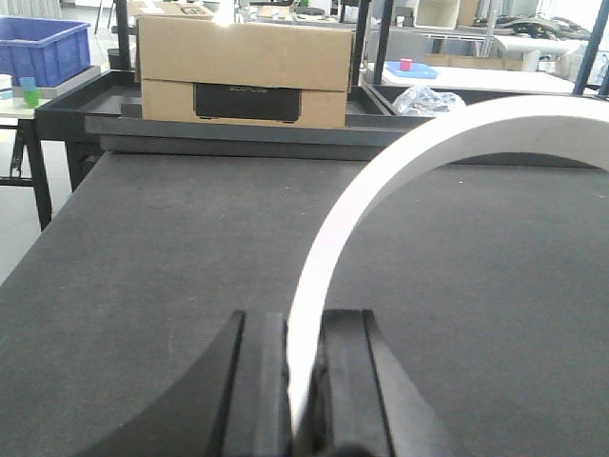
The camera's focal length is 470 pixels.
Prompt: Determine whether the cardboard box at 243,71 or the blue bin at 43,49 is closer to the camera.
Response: cardboard box

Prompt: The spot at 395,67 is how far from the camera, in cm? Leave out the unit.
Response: 250.0

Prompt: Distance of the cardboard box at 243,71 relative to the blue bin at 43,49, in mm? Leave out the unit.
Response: 866

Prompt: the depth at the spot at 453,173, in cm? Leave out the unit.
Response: 108.3

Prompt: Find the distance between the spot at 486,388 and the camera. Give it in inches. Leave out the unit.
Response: 20.1

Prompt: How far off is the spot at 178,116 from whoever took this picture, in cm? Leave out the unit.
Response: 106.7

